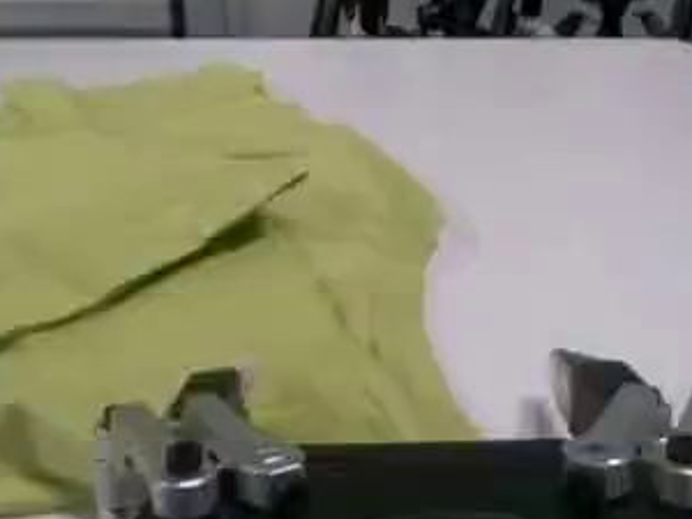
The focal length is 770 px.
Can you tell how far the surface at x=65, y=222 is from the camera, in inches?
approx. 12.9 in
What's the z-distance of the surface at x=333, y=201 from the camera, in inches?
approx. 13.5 in
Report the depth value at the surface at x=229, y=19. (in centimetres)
approx. 147.0 cm
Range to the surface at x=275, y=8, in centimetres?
approx. 150.5 cm
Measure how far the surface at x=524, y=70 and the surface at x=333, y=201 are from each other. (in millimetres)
approx. 258 mm
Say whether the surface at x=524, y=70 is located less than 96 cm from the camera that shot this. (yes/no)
yes
